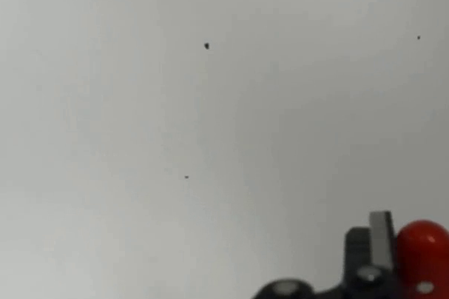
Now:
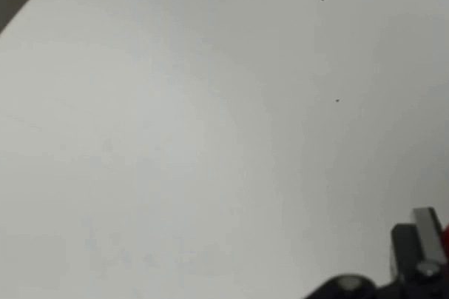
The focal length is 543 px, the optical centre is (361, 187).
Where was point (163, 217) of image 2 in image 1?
out of view
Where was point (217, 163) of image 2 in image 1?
[22, 198]
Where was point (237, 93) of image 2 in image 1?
[69, 124]
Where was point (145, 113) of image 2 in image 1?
out of view
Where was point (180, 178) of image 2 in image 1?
out of view
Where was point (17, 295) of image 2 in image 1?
out of view
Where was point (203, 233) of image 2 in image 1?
out of view
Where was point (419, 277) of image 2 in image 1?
on the gripper
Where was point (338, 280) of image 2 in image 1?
on the gripper
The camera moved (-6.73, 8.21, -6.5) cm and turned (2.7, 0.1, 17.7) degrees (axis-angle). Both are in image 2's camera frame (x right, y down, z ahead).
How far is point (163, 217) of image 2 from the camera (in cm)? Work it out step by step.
In image 1: out of view, so can't triangulate
Estimated depth ≈ 33.3 cm
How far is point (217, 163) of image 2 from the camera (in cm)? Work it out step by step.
In image 1: (22, 198)
Lens distortion: small
With the camera's turn undone = (22, 198) rotated by (-2.7, -0.1, -17.7) degrees = (42, 327)
Parallax in x = 42 − 217 = -175 px
Pixels from centre = 42 − 361 = -319 px
Depth = (focal length × move right − pixels from centre × move ahead) / parallax = (543 × (-6.73) − (-319) × (-6.5)) / (-175) = (-3654.39 − 2073.5) / (-175) = -5727.89 / (-175) = 32.7 cm
